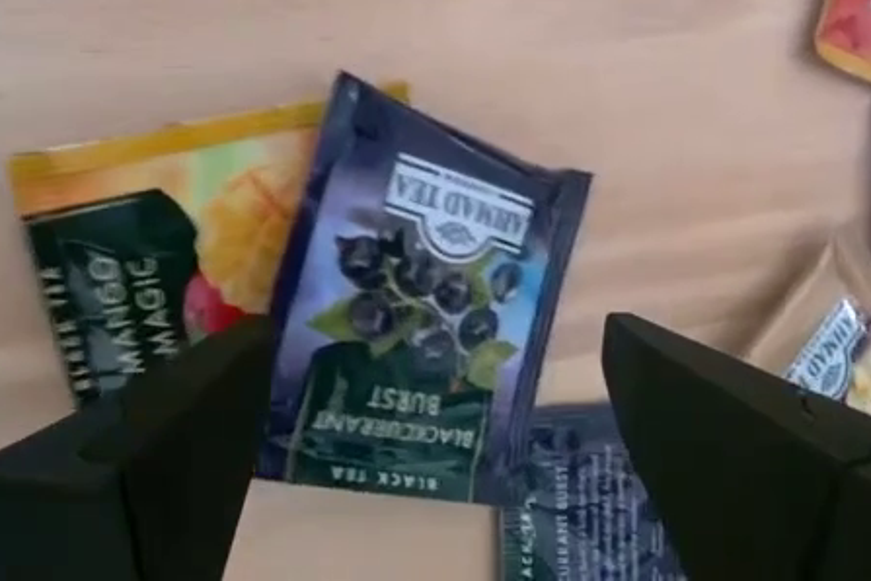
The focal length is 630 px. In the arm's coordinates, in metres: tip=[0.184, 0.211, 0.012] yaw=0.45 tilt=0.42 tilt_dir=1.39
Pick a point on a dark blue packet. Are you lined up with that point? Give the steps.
Dark blue packet: pixel (433, 223)
Spot straight below the gripper: (409, 327)
Offset right in the picture ~ 0.005 m
Offset up in the picture ~ 0.021 m
Picture right, in the arm's axes = (cos(yaw), sin(yaw)) = (cos(0.45), sin(0.45)) = (0.900, 0.435)
Picture up, in the arm's axes = (-sin(yaw), cos(yaw)) = (-0.435, 0.900)
Move = offset right * picture right + offset up * picture up = 0.005 * (0.900, 0.435) + 0.021 * (-0.435, 0.900) = (-0.005, 0.021) m
New position = tip + move = (0.184, 0.211) + (-0.005, 0.021) = (0.179, 0.232) m
Length of the move = sqrt((-0.005)**2 + 0.021**2) = 0.022 m
Lined up (within 0.02 m)? 0.022 >= 0.02, so no
